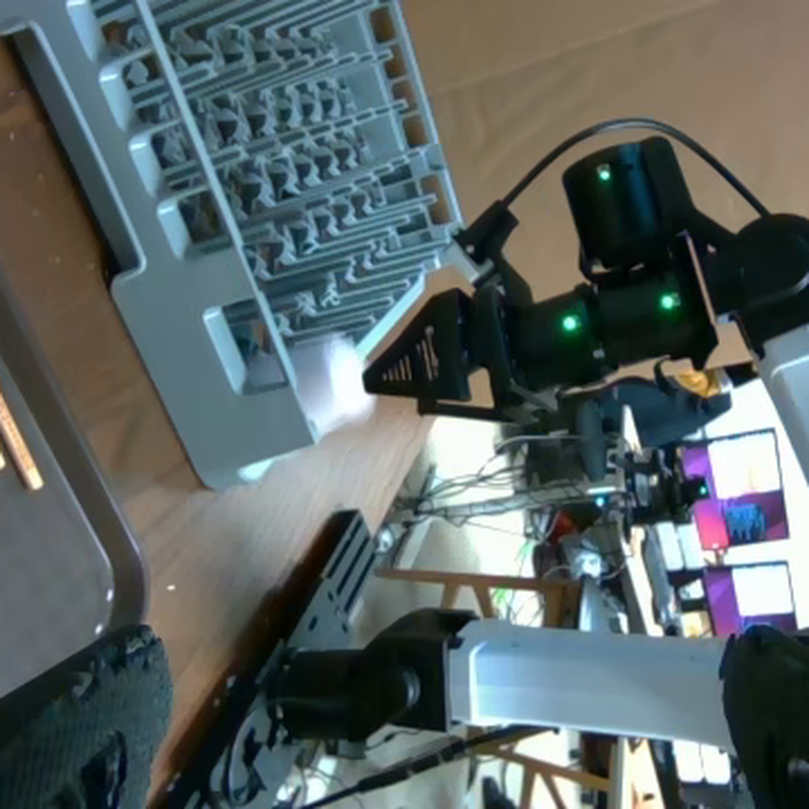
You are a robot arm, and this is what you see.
Q: Stitching this image onto the left end of a panorama, would the black tray near (5,576) sit nearer the stitch line than the far edge?
A. yes
B. no
A: B
Q: Which half of the frame is the better place to drop a tool that must not touch the part of the black tray near (5,576), left or right?
A. left
B. right
A: B
